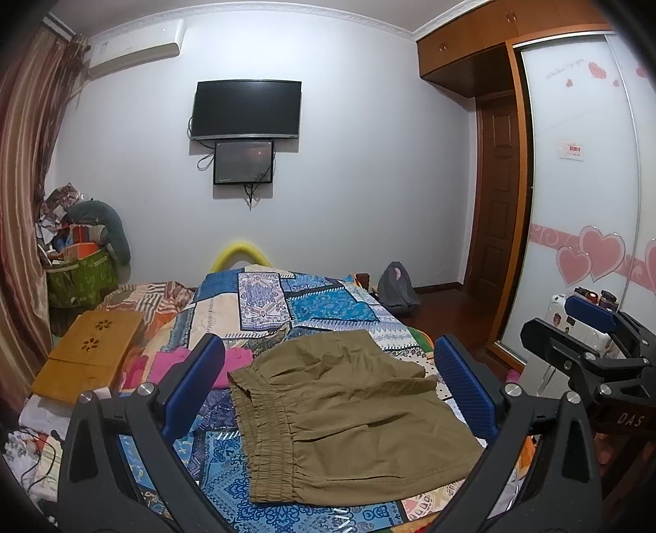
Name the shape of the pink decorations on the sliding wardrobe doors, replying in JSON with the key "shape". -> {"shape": "heart"}
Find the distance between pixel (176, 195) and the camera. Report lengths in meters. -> 1.469
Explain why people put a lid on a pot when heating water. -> A lid keeps heat and steam in, so the water boils faster.
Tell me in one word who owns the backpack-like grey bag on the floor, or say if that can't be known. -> Unknown
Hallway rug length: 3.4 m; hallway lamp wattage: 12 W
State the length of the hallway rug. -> The hallway rug is 3.4 m long.
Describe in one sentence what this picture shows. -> A bedroom seen from behind black gripper jaws, with clothing laid on a bed covered in patterned fabric and two dark screens on the far wall.
